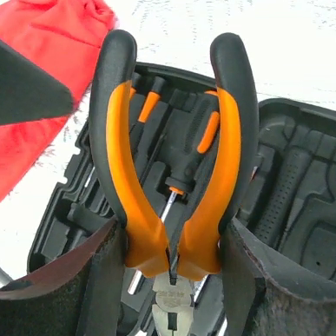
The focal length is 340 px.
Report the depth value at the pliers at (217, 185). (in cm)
Depth: 11.8 cm.
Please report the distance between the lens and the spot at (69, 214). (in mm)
Looks like 363 mm.
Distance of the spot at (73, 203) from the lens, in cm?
36.3 cm from the camera.
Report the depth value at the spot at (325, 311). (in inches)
The camera is 1.7 in from the spot at (325, 311).
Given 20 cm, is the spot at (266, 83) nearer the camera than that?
No
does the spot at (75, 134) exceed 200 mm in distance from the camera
Yes
